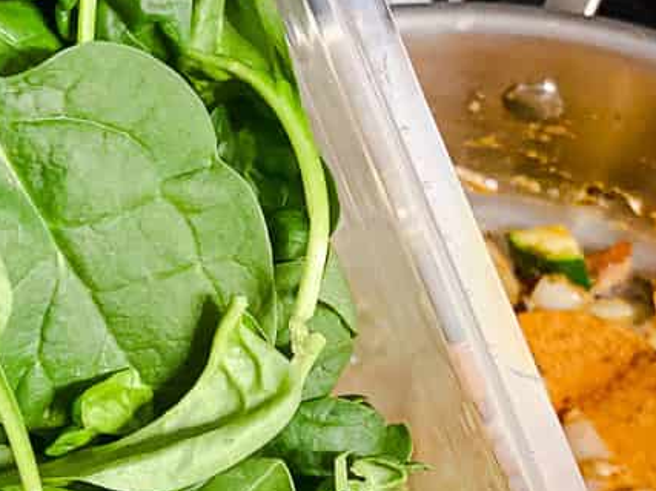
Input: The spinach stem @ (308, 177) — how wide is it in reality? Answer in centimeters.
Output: 0.3 centimeters
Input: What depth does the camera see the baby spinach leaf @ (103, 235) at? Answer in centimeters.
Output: 34.9 centimeters
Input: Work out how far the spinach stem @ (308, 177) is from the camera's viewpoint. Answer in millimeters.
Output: 361 millimeters
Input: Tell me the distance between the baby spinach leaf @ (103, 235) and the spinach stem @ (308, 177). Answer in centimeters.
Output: 3.4 centimeters
